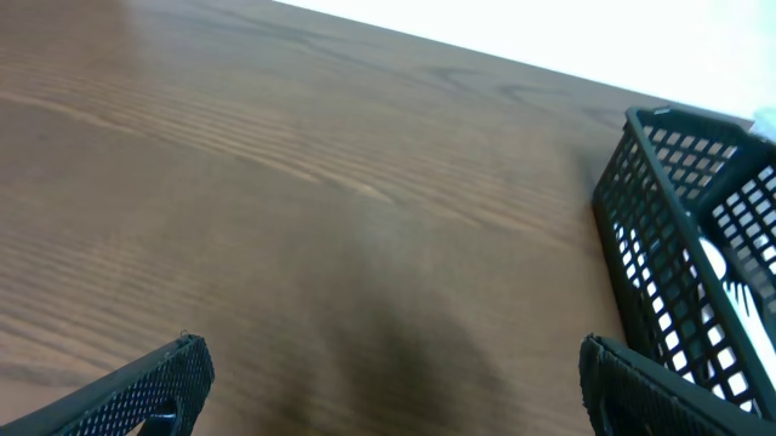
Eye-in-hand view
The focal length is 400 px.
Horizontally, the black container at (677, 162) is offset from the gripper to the right.
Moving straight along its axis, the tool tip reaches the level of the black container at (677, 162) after 25.4 centimeters.
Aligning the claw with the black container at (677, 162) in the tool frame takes 24.8 centimeters right and 3.3 centimeters down.
